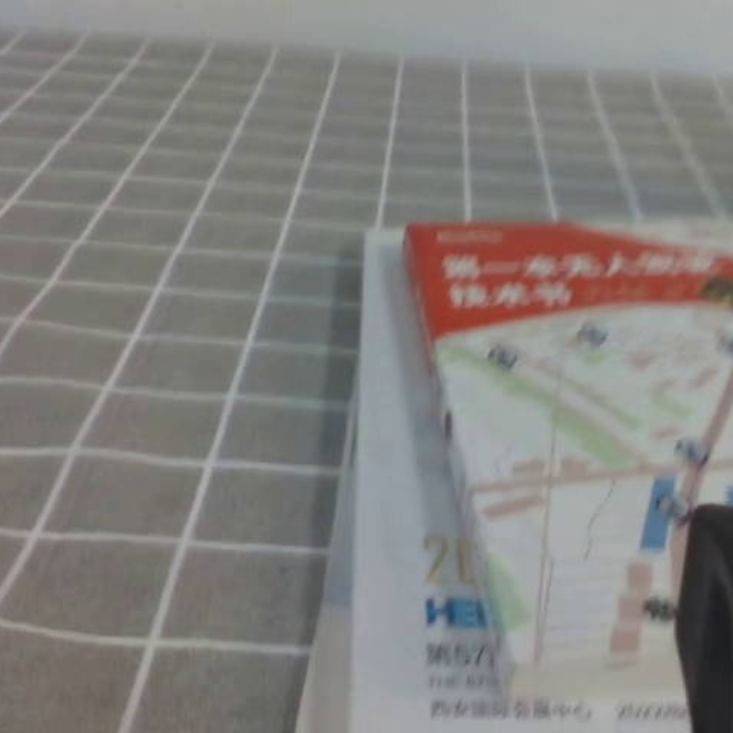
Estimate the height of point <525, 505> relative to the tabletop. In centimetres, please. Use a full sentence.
Point <525, 505> is 3.7 cm above the tabletop.
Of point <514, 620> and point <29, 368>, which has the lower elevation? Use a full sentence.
The one that's lower is point <29, 368>.
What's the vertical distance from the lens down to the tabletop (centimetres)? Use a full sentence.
The camera is 23.5 cm above the tabletop.
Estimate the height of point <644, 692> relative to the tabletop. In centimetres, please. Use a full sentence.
Point <644, 692> is 2.2 cm above the tabletop.
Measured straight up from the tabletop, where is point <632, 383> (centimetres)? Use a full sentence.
Point <632, 383> is 4.0 cm above the tabletop.
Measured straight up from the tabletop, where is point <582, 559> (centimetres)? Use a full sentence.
Relative to the tabletop, the height of point <582, 559> is 3.8 cm.
